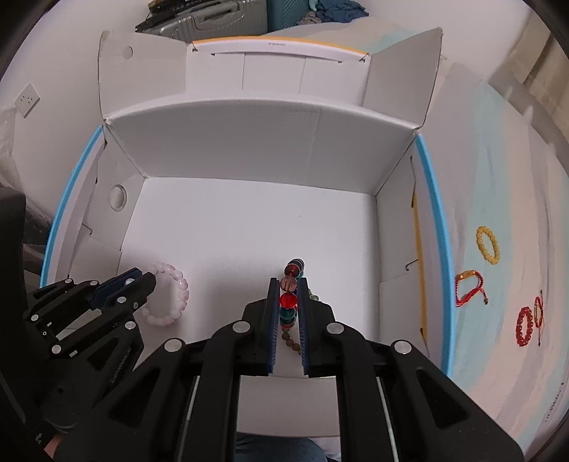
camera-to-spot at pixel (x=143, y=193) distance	25.7 centimetres
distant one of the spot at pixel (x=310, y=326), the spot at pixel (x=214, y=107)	the spot at pixel (x=214, y=107)
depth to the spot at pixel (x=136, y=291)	12.8 centimetres
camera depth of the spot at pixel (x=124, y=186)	22.3 centimetres
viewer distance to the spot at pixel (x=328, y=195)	26.7 centimetres
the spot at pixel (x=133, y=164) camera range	23.3 centimetres
